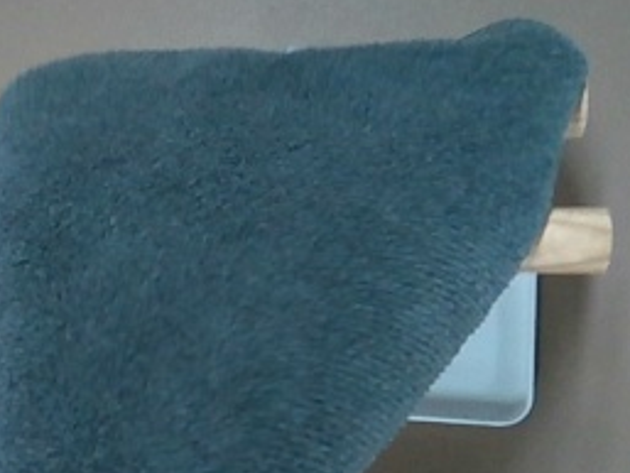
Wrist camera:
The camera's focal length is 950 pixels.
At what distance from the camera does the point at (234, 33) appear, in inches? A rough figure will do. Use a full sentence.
The point at (234, 33) sits 15 inches from the camera.

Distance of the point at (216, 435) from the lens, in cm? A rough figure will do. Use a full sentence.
Measured from the camera, the point at (216, 435) is 14 centimeters away.

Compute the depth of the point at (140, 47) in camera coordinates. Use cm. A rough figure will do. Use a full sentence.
Relative to the camera, the point at (140, 47) sits at a depth of 37 centimeters.

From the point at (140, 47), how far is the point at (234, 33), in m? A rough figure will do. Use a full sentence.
The distance separating the point at (140, 47) and the point at (234, 33) is roughly 0.04 meters.

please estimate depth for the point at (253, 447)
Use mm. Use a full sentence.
The point at (253, 447) sits 143 millimeters from the camera.

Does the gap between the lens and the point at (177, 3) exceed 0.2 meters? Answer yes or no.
Yes

